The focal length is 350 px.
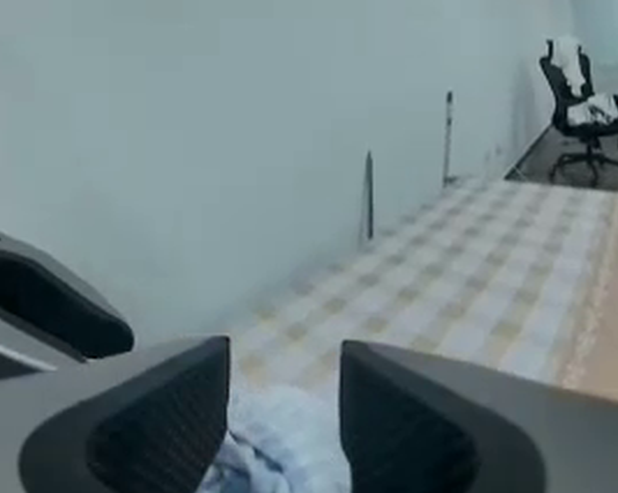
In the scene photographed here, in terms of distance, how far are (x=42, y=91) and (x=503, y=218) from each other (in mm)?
946

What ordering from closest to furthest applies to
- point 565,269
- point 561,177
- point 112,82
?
1. point 565,269
2. point 112,82
3. point 561,177

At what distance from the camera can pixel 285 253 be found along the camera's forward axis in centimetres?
106.6

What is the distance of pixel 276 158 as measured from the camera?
95.6cm

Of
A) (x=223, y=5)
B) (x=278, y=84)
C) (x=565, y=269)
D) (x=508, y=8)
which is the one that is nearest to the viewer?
(x=565, y=269)

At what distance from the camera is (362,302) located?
1.654 feet

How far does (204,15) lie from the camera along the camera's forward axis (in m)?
0.700

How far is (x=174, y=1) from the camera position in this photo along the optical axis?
64.2cm

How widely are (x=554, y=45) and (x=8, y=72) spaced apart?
3.171 metres

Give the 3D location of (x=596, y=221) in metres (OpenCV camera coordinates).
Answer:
(0.521, -0.022, 0.541)

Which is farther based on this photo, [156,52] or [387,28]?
[387,28]

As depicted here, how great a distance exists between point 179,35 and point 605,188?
2.678 m

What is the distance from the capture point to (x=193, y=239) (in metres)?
0.847

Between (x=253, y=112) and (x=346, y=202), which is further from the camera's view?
(x=346, y=202)

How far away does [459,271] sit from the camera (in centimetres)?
52.1

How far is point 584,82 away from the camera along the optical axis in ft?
6.820

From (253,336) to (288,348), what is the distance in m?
0.056

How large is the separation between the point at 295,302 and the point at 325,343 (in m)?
0.103

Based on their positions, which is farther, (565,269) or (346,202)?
(346,202)

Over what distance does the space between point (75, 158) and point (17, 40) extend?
271 millimetres

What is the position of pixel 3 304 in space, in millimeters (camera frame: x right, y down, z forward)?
(-169, 41, 160)

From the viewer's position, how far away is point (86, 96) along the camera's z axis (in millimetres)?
594

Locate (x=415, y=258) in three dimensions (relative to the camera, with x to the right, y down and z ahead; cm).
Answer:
(17.7, 2.2, 57.8)
